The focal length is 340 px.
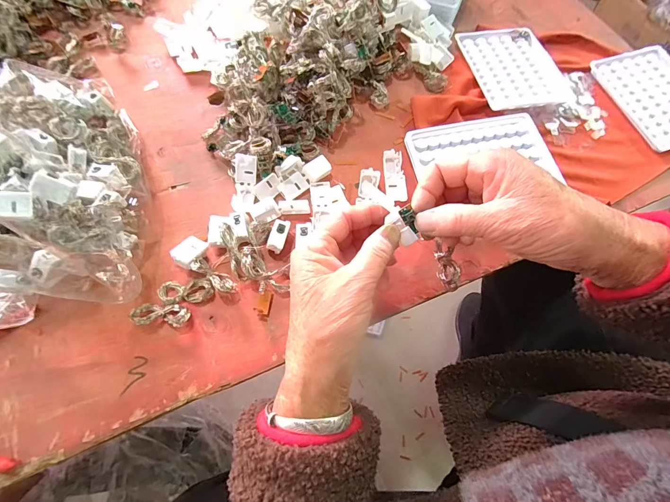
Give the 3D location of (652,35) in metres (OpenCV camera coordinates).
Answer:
(0.895, -0.610, 0.974)

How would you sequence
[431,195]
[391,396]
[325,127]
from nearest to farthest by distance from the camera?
[431,195] → [325,127] → [391,396]

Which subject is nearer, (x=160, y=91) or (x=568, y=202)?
(x=568, y=202)

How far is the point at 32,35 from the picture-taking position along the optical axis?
1.352ft

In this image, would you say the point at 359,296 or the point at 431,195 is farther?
the point at 431,195

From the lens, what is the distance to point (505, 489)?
18.9 centimetres

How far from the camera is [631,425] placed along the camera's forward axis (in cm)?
26.0

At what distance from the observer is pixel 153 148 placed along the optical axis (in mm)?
366

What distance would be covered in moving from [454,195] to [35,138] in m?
0.361

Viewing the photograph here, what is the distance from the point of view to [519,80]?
38.0 centimetres

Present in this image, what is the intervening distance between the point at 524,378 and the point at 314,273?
29.1cm

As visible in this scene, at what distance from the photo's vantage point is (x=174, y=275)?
307mm

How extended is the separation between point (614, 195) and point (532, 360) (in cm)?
18.5

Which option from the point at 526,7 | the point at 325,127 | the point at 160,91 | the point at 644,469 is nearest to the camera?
the point at 644,469

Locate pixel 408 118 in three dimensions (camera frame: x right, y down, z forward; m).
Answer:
(0.079, -0.143, 0.372)

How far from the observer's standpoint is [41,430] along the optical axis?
0.261 metres

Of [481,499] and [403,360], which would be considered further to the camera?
[403,360]

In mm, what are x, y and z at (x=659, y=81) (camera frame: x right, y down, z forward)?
(359, -187, 381)

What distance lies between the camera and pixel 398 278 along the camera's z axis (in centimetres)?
30.3

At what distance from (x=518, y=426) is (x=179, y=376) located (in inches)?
11.39

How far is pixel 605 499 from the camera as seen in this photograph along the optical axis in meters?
0.161

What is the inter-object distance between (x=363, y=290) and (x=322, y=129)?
20.7cm

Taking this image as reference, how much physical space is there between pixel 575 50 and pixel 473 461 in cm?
46.8
